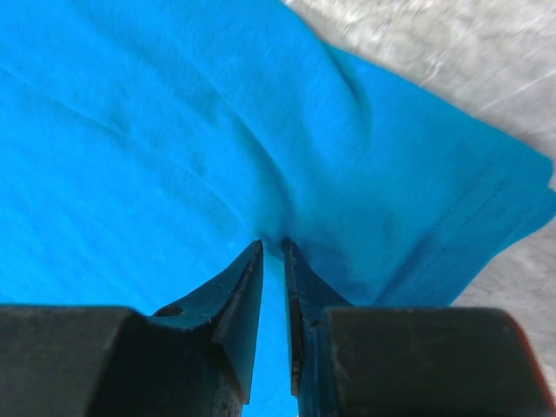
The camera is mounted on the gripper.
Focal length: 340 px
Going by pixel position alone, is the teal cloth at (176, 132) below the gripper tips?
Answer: No.
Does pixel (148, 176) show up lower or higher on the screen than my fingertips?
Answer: Higher.
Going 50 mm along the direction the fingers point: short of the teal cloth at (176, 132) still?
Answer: No.
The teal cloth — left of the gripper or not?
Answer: Yes.
